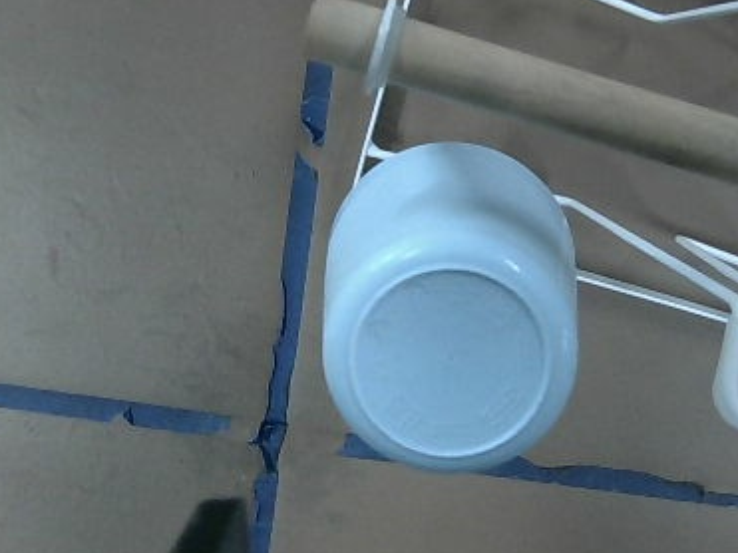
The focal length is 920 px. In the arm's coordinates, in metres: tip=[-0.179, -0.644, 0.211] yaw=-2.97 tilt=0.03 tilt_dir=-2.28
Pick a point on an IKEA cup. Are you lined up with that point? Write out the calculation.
IKEA cup: pixel (450, 333)
Where the gripper would land: (508, 432)
Offset right in the image ~ -0.012 m
Offset up in the image ~ 0.023 m
Image right, in the arm's axes = (cos(yaw), sin(yaw)) = (cos(-2.97), sin(-2.97)) = (-0.985, -0.171)
Image up, in the arm's axes = (-sin(yaw), cos(yaw)) = (0.171, -0.985)
Move = offset right * image right + offset up * image up = -0.012 * (-0.985, -0.171) + 0.023 * (0.171, -0.985) = (0.016, -0.021) m
New position = tip + move = (-0.179, -0.644) + (0.016, -0.021) = (-0.163, -0.665) m
Length of the move = sqrt(0.016**2 + (-0.021)**2) = 0.026 m
Lined up (within 0.02 m)? 0.026 >= 0.02, so no
